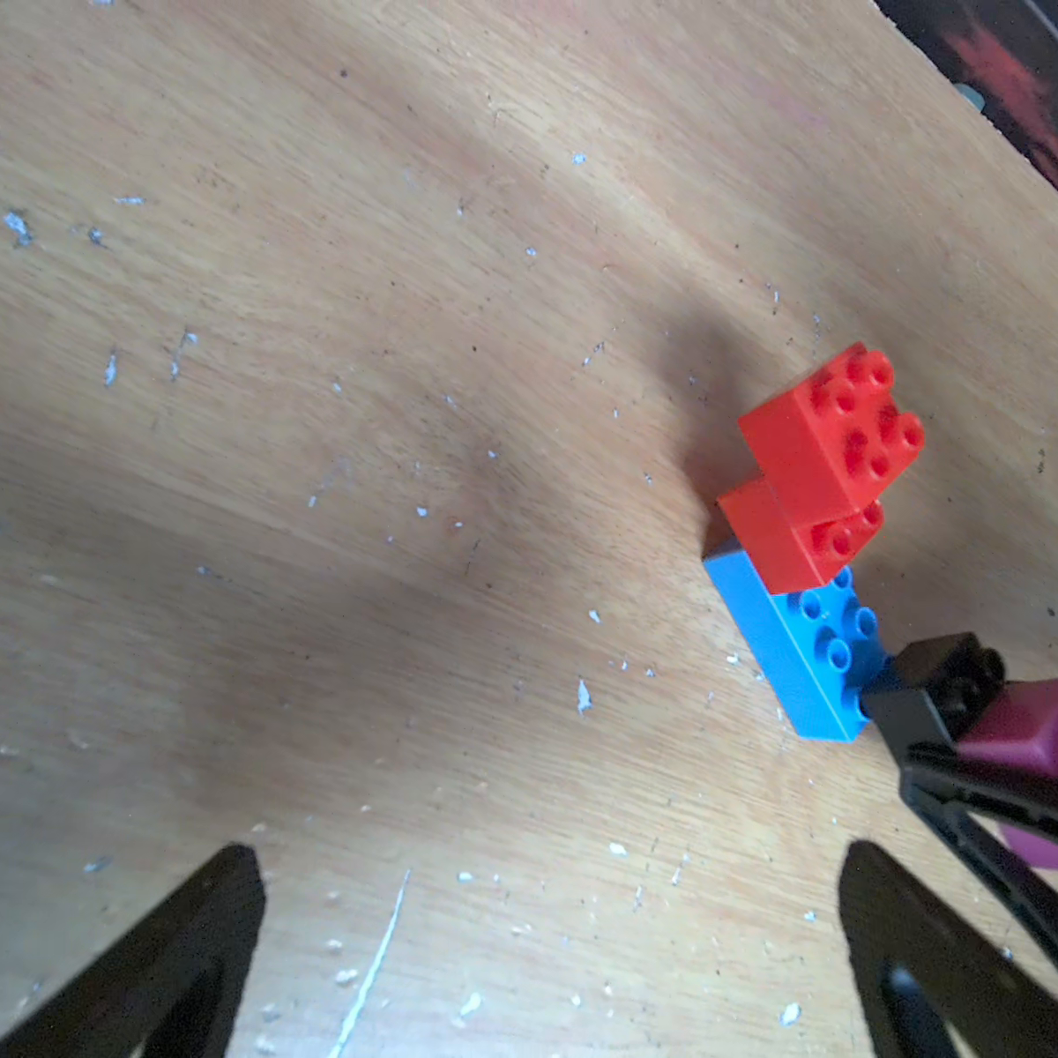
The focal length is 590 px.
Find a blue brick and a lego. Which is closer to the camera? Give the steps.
Blue brick: at (813, 637), depth ≈ 18.0 cm
Lego: at (830, 438), depth ≈ 14.4 cm
Comparison: 14.4 < 18.0
Closer: lego
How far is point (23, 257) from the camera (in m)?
0.127
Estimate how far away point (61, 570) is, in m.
0.121
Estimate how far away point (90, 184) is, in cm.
13.5
